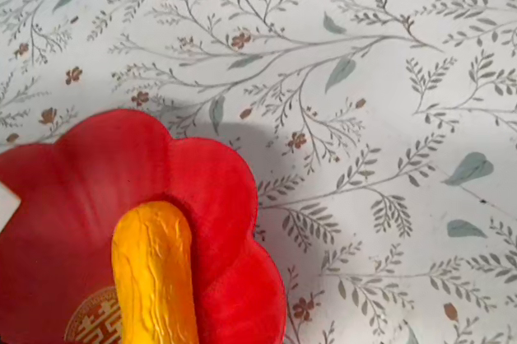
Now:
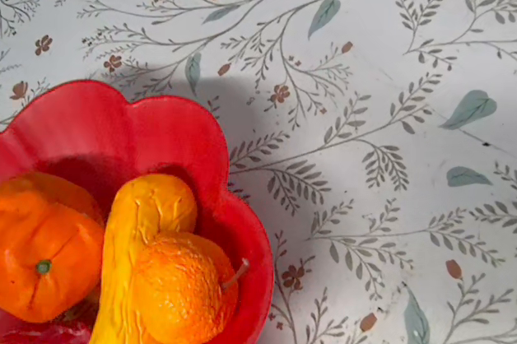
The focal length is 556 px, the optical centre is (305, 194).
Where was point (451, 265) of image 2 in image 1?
[448, 308]
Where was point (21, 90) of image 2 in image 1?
[50, 115]
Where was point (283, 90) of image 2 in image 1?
[300, 137]
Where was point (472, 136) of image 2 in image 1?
[470, 193]
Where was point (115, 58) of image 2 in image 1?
[142, 93]
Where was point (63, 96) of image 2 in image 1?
[107, 125]
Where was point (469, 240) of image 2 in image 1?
[465, 286]
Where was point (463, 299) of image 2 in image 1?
[458, 340]
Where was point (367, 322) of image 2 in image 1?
out of view
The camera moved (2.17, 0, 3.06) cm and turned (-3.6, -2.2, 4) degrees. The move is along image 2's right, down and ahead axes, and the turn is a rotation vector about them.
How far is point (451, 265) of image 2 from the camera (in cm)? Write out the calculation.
Same point in image 1: (448, 308)
Lens distortion: small, but non-square pixels can throw off triangulation
Depth by eye ≈ 28.1 cm
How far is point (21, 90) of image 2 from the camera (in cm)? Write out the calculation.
Same point in image 1: (50, 115)
Lens distortion: small, but non-square pixels can throw off triangulation
Depth by eye ≈ 42.2 cm
